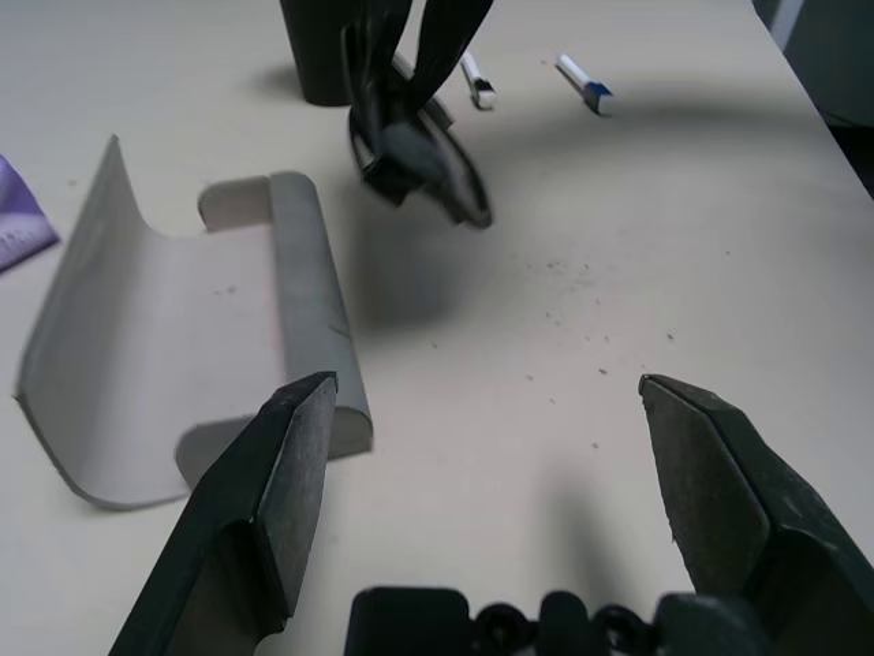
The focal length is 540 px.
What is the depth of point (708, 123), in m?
0.346
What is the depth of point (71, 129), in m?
0.373
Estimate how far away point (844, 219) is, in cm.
25.9
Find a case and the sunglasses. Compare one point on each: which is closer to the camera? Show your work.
Case: pixel (179, 343), depth ≈ 21.2 cm
Sunglasses: pixel (417, 151), depth ≈ 15.4 cm
Depths: 15.4 < 21.2
Closer: sunglasses
